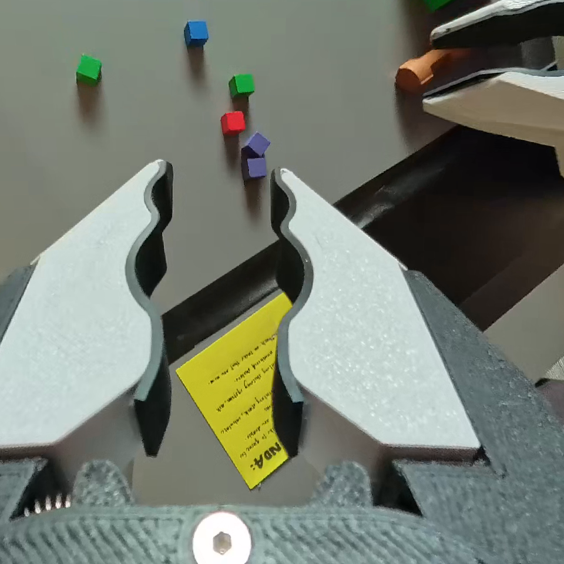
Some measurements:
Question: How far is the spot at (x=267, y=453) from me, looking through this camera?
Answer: 275 mm

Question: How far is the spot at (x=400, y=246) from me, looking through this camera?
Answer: 307 mm

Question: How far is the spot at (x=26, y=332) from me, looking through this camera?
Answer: 77 mm

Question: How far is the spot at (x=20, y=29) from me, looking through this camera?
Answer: 207 mm

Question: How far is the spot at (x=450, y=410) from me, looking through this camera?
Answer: 74 mm

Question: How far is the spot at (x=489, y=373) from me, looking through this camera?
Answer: 81 mm

